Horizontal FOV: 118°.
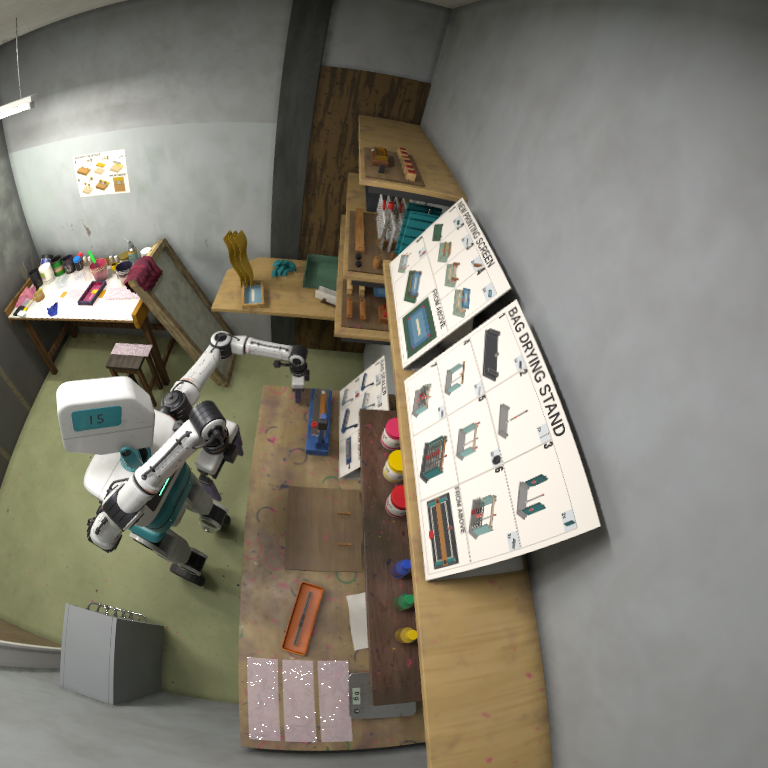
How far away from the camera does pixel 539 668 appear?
477mm

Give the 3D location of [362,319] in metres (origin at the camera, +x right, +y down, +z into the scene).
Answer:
(-0.086, -0.258, 1.476)

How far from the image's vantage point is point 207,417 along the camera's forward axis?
2.143 feet

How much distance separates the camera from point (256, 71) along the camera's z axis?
1.352 metres

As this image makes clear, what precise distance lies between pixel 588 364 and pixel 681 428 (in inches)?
7.91

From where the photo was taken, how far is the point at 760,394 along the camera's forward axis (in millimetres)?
231

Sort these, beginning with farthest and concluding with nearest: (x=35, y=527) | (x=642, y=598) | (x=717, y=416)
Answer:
(x=35, y=527)
(x=642, y=598)
(x=717, y=416)

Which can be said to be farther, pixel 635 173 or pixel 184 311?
pixel 184 311

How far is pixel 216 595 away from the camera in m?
1.724

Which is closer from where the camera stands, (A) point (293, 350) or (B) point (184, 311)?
(A) point (293, 350)

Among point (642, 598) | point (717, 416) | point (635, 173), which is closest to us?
point (717, 416)

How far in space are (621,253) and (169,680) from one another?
2506mm

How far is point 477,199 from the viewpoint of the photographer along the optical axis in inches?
37.61

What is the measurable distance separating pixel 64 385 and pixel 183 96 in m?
1.760

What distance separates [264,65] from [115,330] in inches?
95.94

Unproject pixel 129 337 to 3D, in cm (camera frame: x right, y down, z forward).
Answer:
(-218.6, -39.9, 267.9)

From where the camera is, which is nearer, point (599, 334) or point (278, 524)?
point (599, 334)

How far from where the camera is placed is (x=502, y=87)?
0.766 metres

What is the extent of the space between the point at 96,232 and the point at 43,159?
69.9 centimetres

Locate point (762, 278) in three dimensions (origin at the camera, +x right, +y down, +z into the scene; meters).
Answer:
(0.377, -0.105, 0.224)

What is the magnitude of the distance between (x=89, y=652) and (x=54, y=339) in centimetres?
260.5

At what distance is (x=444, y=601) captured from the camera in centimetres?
54.1

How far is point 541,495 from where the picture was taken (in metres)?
0.468
